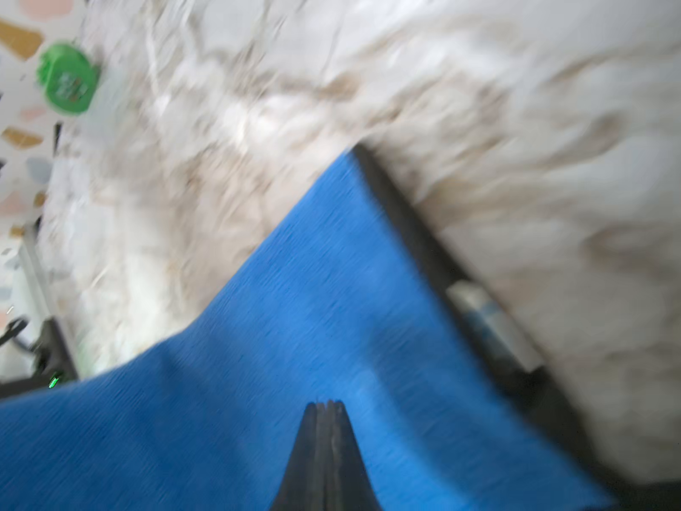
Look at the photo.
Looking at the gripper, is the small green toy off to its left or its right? Left
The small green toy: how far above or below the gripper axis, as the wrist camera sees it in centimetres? 11.2 cm up
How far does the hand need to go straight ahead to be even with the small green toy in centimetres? 28.6 cm
